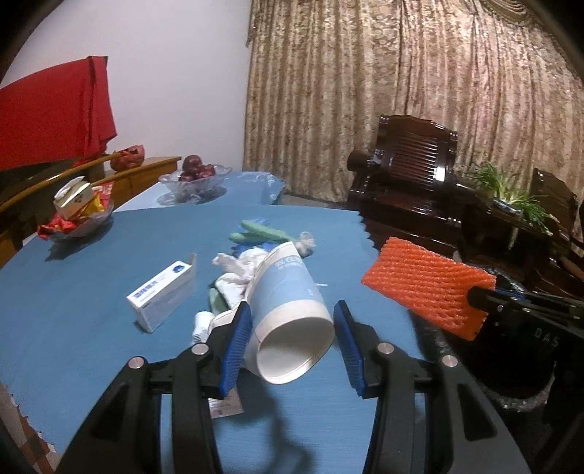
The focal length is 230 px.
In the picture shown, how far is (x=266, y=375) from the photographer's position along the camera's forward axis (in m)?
0.11

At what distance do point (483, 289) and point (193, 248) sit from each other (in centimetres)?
47.9

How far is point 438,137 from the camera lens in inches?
54.32

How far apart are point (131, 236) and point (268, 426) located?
20.88 inches

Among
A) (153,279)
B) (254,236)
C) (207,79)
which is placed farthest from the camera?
(207,79)

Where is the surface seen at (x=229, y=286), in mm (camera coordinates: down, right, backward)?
(47, -78, -266)

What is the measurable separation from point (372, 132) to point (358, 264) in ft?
6.02

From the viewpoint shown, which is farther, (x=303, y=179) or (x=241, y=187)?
(x=303, y=179)

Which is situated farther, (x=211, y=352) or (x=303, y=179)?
(x=303, y=179)

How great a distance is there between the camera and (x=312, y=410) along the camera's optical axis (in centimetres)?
18.3

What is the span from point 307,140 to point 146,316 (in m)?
2.27

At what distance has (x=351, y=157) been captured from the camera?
1.27 metres

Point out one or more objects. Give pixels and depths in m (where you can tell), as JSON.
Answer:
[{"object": "snack bowl", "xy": [79, 212]}, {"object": "blue table", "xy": [73, 292]}, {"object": "plant", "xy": [511, 193]}, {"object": "white box", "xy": [161, 295], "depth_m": 0.254}, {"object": "blue-and-white paper cup", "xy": [288, 303], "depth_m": 0.109}]

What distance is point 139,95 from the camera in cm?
110.7

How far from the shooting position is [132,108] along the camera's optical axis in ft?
3.63

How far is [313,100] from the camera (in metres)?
1.90

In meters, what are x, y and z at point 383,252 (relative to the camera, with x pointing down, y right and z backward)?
(0.004, 0.096, -0.221)

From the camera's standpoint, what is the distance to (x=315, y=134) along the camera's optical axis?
6.784 ft
